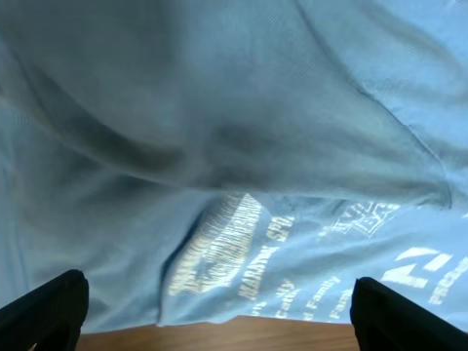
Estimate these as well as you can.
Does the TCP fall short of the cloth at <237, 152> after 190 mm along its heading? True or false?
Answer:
false
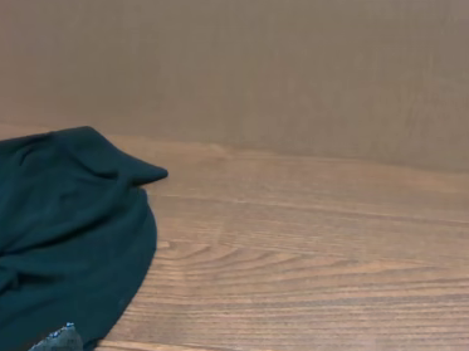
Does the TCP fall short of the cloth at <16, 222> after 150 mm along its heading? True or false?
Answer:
true
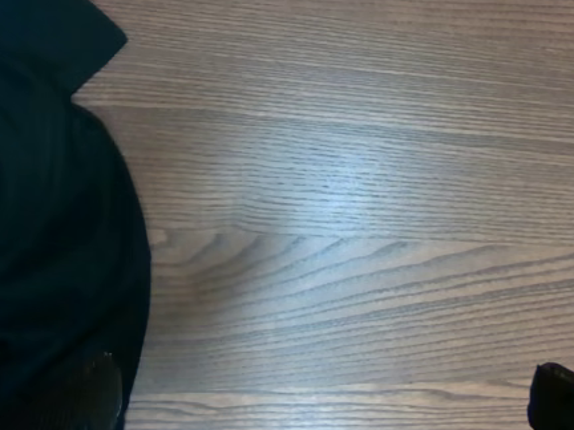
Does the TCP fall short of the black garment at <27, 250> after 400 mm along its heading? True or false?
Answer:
false
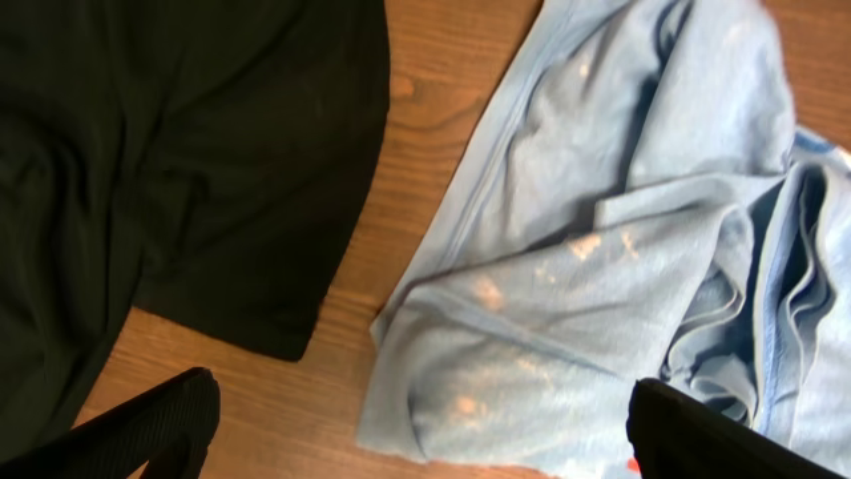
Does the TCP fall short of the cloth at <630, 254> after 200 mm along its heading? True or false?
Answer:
false
